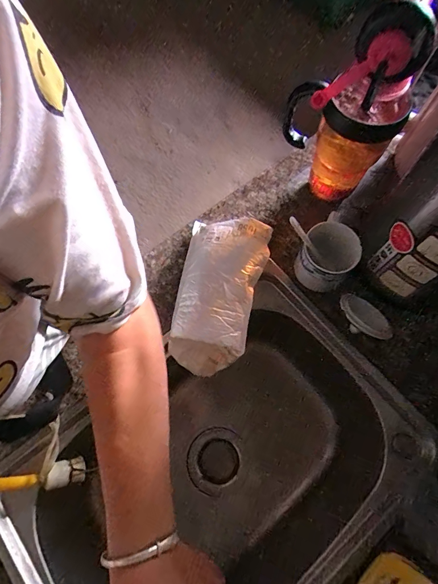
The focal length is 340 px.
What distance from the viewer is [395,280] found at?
48.0 centimetres

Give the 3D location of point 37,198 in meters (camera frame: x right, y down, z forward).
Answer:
(-0.095, -0.049, 0.179)

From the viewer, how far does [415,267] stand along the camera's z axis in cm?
43.3

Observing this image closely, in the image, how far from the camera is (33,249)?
19.1 centimetres

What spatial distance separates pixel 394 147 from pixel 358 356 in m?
0.40

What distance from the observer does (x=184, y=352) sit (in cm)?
47.8

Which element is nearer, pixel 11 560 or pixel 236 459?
pixel 11 560

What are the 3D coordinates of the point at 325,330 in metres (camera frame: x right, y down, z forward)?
(0.164, 0.059, 0.526)

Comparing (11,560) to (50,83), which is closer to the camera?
(50,83)

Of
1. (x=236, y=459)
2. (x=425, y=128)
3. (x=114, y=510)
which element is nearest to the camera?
(x=114, y=510)

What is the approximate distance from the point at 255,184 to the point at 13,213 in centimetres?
50.0

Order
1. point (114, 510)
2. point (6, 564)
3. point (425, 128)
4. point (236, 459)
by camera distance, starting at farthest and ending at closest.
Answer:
1. point (236, 459)
2. point (425, 128)
3. point (6, 564)
4. point (114, 510)

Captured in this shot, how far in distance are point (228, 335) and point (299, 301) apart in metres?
0.15

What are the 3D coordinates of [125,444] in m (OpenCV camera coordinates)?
(-0.074, 0.120, 0.268)

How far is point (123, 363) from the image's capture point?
0.27 meters

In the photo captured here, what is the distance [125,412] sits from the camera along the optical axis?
0.27 metres

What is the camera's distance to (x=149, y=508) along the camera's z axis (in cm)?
26.4

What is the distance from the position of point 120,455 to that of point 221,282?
0.27m

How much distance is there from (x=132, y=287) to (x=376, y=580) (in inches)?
15.96

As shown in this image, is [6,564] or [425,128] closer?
[6,564]

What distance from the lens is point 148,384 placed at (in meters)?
0.29

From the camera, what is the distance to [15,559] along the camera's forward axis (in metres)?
0.42

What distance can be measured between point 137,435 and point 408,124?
629mm
